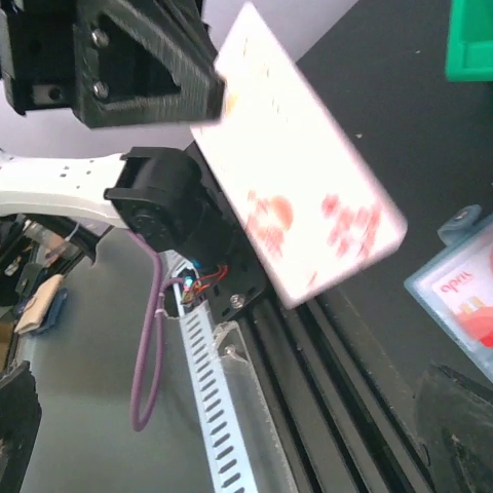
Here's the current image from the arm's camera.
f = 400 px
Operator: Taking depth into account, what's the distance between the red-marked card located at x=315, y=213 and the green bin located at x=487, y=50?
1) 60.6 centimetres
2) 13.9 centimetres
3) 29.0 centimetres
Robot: 3
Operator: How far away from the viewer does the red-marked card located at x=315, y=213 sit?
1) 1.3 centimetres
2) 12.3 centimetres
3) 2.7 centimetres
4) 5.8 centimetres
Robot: 2
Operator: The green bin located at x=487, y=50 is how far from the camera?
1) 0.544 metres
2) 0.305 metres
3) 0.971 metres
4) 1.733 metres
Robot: 2
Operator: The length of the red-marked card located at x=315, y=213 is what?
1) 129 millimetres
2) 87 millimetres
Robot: 2
